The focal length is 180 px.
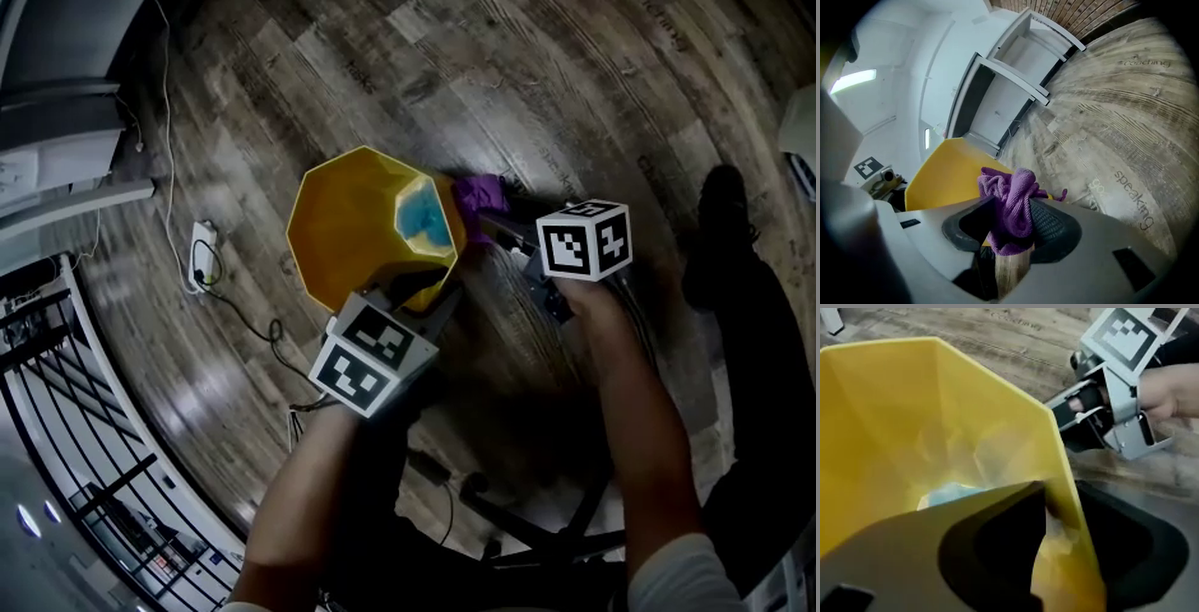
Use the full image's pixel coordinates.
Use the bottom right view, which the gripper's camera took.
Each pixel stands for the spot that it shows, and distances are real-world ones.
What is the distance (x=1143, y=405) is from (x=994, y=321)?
61.8 cm

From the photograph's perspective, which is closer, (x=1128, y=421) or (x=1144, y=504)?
(x=1128, y=421)

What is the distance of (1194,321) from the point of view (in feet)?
1.935

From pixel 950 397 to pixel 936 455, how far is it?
0.218 ft

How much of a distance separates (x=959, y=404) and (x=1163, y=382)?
0.199 m

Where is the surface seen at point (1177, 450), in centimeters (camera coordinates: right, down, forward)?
(46.8, 1.2, 39.7)

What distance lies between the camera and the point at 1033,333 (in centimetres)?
52.9

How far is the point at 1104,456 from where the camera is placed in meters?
0.393

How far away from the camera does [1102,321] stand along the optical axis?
0.115 metres

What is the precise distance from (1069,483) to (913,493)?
0.170 metres

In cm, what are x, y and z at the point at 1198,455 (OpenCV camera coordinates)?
(55.8, 3.9, 39.1)

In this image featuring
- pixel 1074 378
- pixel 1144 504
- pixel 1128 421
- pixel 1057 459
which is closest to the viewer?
pixel 1057 459

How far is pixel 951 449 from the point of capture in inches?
7.25

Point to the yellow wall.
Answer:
(852, 476)

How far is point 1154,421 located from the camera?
16.0 cm

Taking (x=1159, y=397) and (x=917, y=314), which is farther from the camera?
(x=917, y=314)

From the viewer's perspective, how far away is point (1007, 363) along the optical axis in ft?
1.553

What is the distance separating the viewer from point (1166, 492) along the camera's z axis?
363mm
